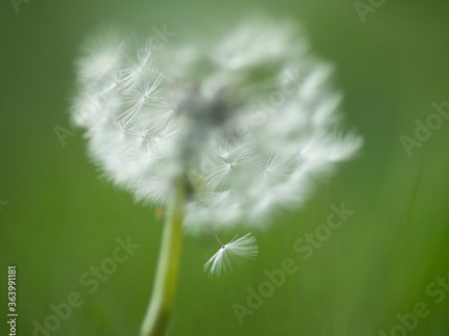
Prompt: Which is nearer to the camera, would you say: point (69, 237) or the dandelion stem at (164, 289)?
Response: the dandelion stem at (164, 289)

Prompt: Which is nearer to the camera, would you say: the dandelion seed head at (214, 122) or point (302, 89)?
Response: the dandelion seed head at (214, 122)

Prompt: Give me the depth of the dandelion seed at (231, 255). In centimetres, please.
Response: 11.9 centimetres

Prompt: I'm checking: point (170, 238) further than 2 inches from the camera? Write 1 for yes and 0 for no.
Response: 1

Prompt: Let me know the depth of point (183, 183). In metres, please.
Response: 0.114 metres

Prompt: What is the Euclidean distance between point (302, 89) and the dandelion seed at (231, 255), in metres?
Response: 0.037 metres

